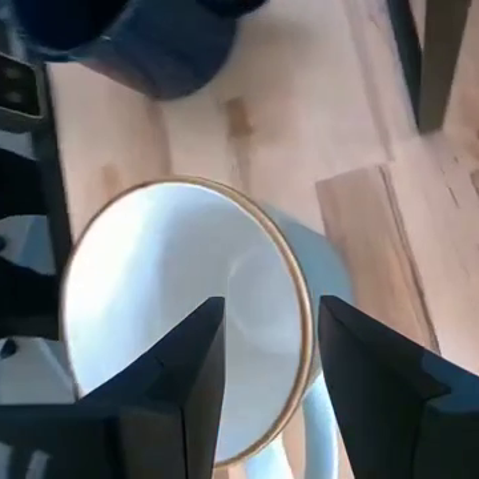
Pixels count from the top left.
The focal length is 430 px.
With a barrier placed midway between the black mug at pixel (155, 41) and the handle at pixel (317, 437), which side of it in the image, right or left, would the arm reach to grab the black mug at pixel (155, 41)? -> Left.
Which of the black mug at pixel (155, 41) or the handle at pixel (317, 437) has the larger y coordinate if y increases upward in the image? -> The black mug.
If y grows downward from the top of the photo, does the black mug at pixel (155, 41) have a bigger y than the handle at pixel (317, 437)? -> No.
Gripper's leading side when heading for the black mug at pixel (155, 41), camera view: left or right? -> Left.
